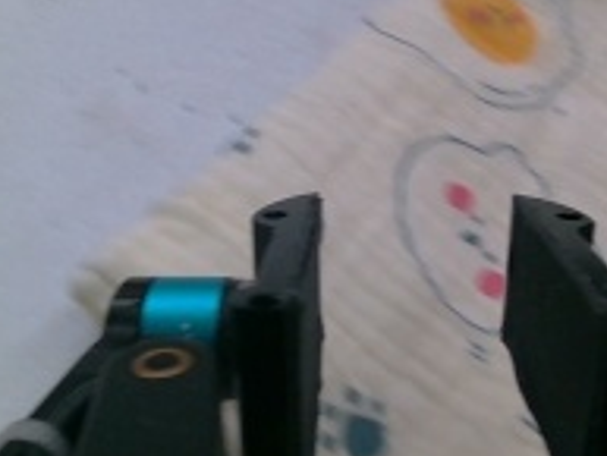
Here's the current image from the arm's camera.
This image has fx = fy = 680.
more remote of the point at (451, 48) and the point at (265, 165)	The point at (451, 48)
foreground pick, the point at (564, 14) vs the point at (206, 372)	The point at (206, 372)
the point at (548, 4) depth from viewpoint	252mm
